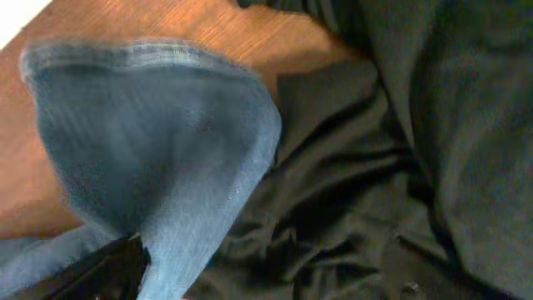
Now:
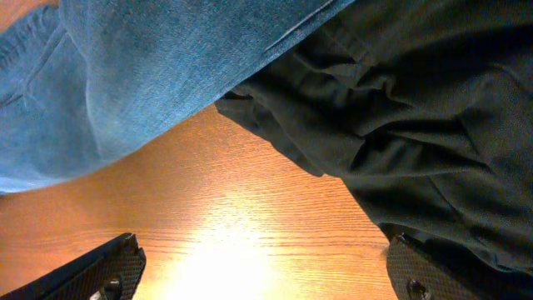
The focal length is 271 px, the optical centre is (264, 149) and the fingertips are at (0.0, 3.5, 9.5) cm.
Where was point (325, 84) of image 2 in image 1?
[247, 246]
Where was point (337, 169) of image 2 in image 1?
out of view
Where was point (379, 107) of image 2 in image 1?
[292, 254]
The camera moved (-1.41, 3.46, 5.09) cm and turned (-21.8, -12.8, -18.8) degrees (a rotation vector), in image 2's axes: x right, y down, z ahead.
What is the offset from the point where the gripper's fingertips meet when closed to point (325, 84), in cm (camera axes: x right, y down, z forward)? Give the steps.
Same point in image 1: (247, 246)
Lens distortion: small
With the camera's turn undone = (247, 246) rotated by (21.8, 12.8, 18.8) degrees = (294, 140)
Shift in y = 140 - 84 = 56 px
Pixels from centre = 140 - 149 = -9 px
Depth = (focal length × move down - pixels from centre × move ahead) / shift = (271 × 3.46 - (-9) × 5.09) / 56 = (937.66 - (-45.81)) / 56 = 983.47 / 56 = 17.6 cm
Right of the camera = (x - centre x) × depth / focal length = (325 - 264) × 17.6 / 271 = 4.0 cm
Down from the camera = (y - centre y) × depth / focal length = (84 - 149) × 17.6 / 271 = -4.2 cm
Offset = (right, down, depth) - fingertips = (4.0, -4.2, 17.6) - (0.0, 3.5, 9.5) = (4.0, -7.7, 8.1) cm
Between the fingers? no
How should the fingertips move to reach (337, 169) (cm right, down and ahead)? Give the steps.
Same point in image 1: out of view, so can't triangulate
Estimated depth ≈ 17.5 cm
Right of the camera = (x - centre x) × depth / focal length = (337 - 264) × 17.5 / 271 = 4.7 cm
Down from the camera = (y - centre y) × depth / focal length = (169 - 149) × 17.5 / 271 = 1.3 cm
Offset = (right, down, depth) - fingertips = (4.7, 1.3, 17.5) - (0.0, 3.5, 9.5) = (4.7, -2.2, 8.0) cm
Between the fingers? no
